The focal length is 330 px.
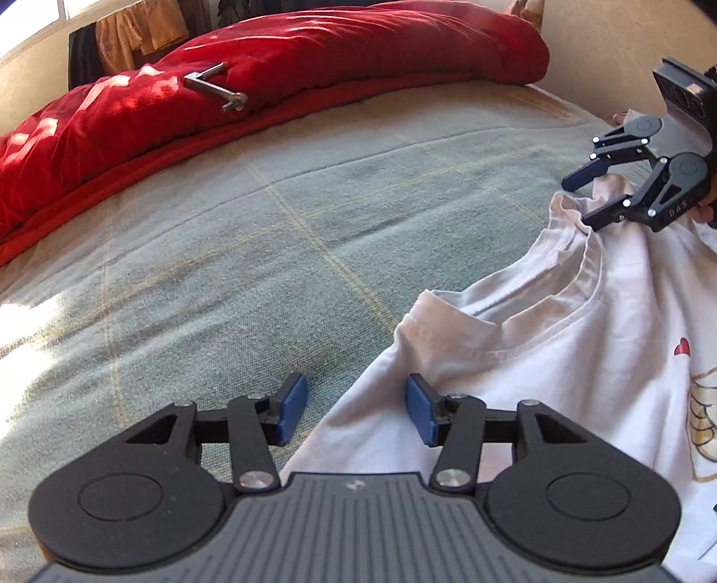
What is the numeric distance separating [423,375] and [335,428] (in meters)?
0.047

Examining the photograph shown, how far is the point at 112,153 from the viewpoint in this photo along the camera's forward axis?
0.296 metres

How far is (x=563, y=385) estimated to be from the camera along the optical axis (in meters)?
0.127

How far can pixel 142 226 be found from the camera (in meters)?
0.253

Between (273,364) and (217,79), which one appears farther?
(217,79)

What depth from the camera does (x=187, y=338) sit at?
6.91 inches

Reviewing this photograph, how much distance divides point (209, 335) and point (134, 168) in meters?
0.284

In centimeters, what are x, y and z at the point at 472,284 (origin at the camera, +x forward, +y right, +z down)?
(19.3, 7.1, -1.1)

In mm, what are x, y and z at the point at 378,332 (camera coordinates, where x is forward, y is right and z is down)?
(173, 12, 15)

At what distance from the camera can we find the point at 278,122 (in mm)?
369

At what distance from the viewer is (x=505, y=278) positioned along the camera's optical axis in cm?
18.5

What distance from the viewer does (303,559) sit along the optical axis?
39 mm

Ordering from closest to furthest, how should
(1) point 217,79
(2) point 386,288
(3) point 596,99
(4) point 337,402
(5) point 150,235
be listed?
(4) point 337,402, (2) point 386,288, (5) point 150,235, (1) point 217,79, (3) point 596,99

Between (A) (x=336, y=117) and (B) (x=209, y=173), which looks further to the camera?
(A) (x=336, y=117)

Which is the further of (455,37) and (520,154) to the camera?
(455,37)

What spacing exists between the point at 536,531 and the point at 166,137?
457mm

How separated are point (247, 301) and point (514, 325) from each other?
14.9 centimetres

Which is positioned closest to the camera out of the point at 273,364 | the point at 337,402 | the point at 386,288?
the point at 337,402

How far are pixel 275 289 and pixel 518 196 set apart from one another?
0.214 m

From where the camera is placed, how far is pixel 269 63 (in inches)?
13.50

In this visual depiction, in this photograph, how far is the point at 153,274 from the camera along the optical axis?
212 mm

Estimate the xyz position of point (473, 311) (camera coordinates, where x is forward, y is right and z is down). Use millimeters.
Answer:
(166, 62, 4)

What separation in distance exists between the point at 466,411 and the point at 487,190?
0.226 metres
